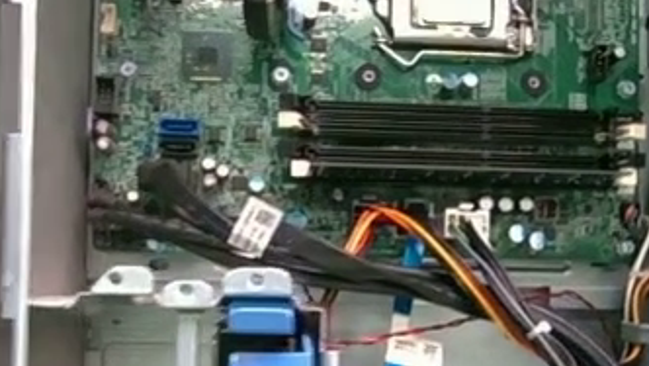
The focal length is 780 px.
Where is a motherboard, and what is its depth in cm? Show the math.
Pixel: (372, 0)
Edges: (98, 32), (638, 32)
Span in the image = 638 - 98 = 540 px
Actual span ≈ 24.1 cm
Distance from the camera = focal length * actual span / span in the image = 780 * 24.1 / 540 = 34.8 cm
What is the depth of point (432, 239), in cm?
29.7
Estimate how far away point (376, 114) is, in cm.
33.6
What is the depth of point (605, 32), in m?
0.35
